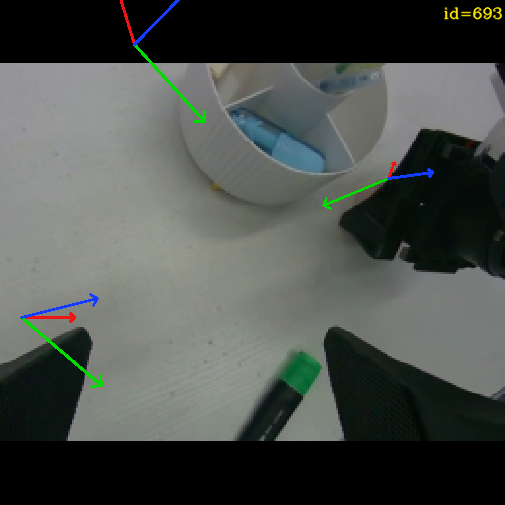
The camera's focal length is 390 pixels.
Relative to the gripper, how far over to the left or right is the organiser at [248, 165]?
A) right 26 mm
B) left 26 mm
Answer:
A
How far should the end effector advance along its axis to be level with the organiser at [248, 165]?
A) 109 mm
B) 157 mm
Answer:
B
